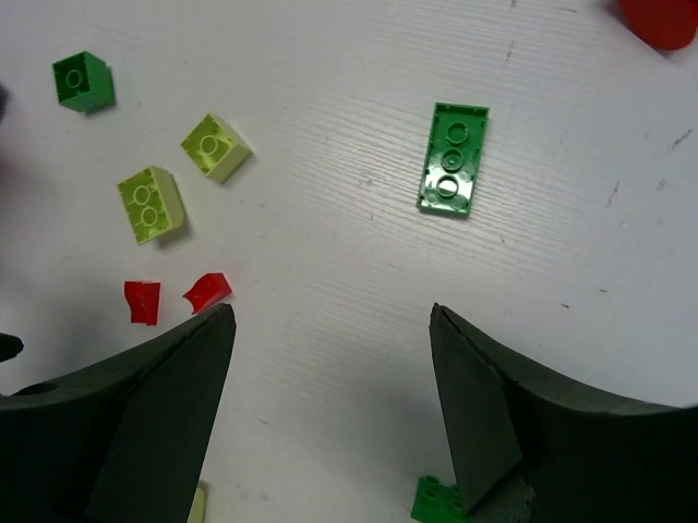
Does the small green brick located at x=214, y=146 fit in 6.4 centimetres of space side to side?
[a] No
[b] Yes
[b]
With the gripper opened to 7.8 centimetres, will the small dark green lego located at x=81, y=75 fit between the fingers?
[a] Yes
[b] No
[a]
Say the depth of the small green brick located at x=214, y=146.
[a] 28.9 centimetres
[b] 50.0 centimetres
[a]
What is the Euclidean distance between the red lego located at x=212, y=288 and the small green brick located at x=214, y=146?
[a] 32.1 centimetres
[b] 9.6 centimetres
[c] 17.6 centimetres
[b]
